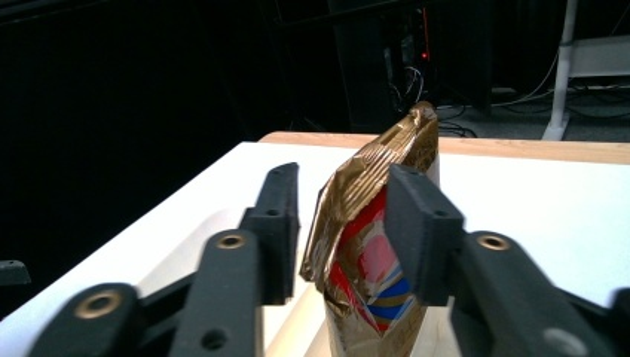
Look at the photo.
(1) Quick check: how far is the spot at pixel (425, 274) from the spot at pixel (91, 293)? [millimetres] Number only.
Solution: 70
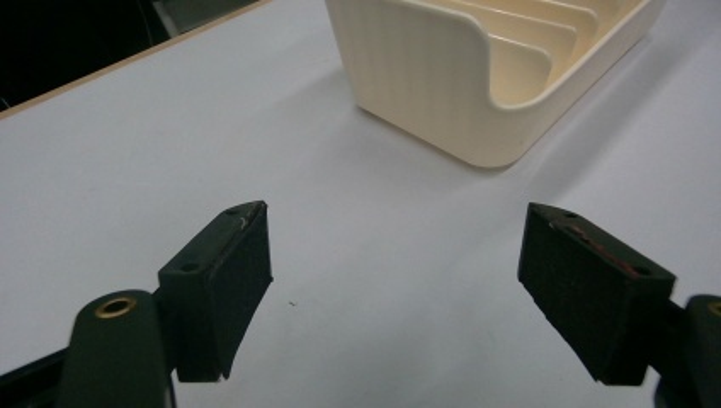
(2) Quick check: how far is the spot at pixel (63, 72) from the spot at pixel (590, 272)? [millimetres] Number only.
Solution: 1835
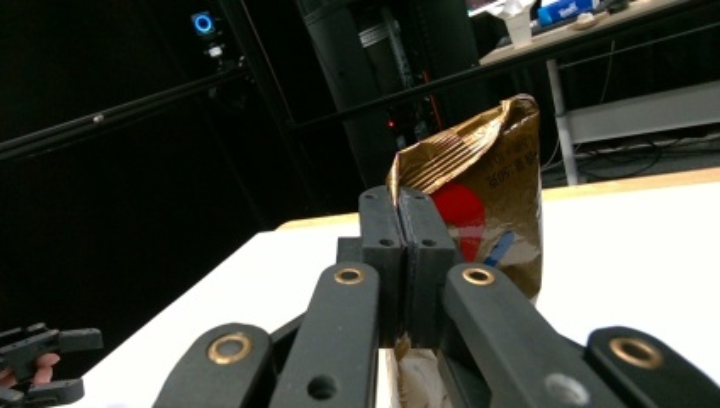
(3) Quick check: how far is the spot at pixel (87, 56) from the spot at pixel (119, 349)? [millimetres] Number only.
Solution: 1000
